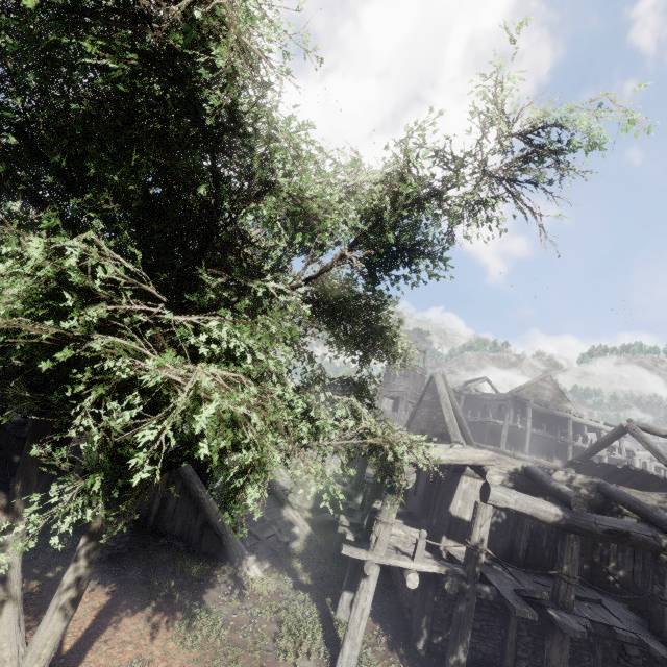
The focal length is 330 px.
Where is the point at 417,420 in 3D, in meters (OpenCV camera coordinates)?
(4.46, 4.62, 17.72)

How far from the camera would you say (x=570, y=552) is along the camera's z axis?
8.31 meters

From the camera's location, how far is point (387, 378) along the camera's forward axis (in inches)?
1507

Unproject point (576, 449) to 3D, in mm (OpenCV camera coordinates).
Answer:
(23099, 11030, 31656)

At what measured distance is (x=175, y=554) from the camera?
39.2ft

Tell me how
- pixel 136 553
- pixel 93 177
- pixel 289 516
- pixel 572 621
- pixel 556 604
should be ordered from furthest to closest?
pixel 289 516 > pixel 136 553 > pixel 556 604 > pixel 572 621 > pixel 93 177

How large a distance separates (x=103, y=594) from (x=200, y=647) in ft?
11.1

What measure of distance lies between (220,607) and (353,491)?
6481mm

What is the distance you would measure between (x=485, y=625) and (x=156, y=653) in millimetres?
8778

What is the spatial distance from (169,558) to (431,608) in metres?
8.78

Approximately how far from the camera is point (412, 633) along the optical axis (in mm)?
9734

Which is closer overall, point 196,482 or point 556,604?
point 556,604

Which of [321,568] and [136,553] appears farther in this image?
[321,568]

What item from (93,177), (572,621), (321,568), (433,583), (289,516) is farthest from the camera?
(289,516)

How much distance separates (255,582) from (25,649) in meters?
7.11

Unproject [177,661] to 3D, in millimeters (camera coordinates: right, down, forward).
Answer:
(-3511, 7386, 7516)

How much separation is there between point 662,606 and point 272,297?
38.5 ft

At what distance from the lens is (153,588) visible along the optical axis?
32.4ft

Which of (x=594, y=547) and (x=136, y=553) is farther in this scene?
(x=136, y=553)

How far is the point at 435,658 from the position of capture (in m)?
9.28

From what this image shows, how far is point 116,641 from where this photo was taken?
7715 millimetres

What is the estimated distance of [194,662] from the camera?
24.9 feet

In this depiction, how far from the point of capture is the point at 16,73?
319 centimetres
